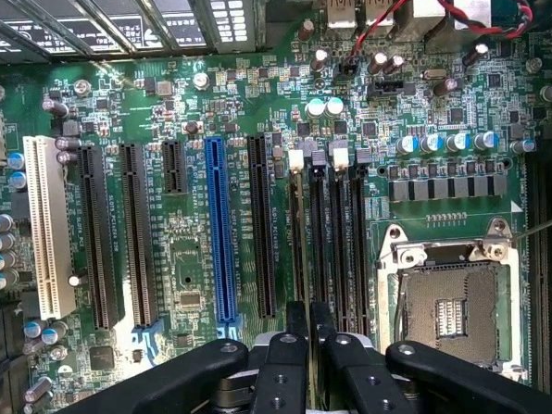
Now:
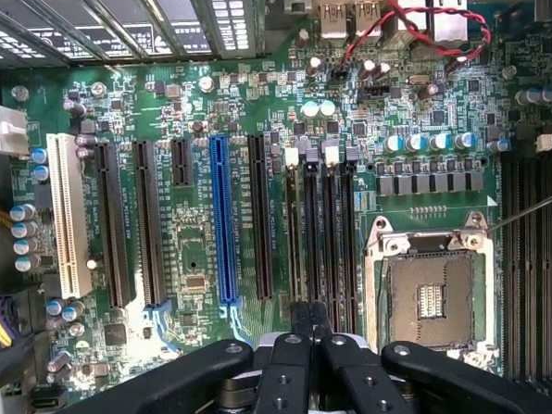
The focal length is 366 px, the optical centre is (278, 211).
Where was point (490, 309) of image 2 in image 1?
[516, 326]
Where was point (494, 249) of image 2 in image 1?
[519, 260]
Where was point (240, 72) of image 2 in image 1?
[238, 68]
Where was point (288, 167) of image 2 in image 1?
[292, 171]
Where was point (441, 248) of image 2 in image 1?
[461, 259]
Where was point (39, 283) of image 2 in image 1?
[16, 302]
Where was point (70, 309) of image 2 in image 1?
[51, 331]
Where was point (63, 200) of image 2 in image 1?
[42, 210]
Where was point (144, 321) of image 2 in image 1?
[133, 344]
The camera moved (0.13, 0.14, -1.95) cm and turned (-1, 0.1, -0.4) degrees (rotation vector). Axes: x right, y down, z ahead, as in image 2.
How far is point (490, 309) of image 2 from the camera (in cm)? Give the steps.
Same point in image 1: (516, 326)
Lens distortion: small
With the camera's turn undone = (516, 326) rotated by (1, -0.1, 0.4) degrees = (513, 321)
Shift in x = 513 - 490 = 23 px
Pixels from centre = 513 - 278 = 235 px
Depth = (focal length × move right - pixels from centre × move ahead) / shift = (366 × 0.13 - 235 × (-1.95)) / 23 = (47.58 - (-458.25)) / 23 = 505.83 / 23 = 22.0 cm
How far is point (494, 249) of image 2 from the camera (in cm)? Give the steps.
Same point in image 1: (519, 260)
Lens distortion: small
With the camera's turn undone = (519, 260) rotated by (1, -0.1, 0.4) degrees = (517, 255)
Shift in x = 517 - 494 = 23 px
Pixels from centre = 517 - 278 = 239 px
Depth = (focal length × move right - pixels from centre × move ahead) / shift = (366 × 0.13 - 239 × (-1.95)) / 23 = (47.58 - (-466.05)) / 23 = 513.63 / 23 = 22.3 cm
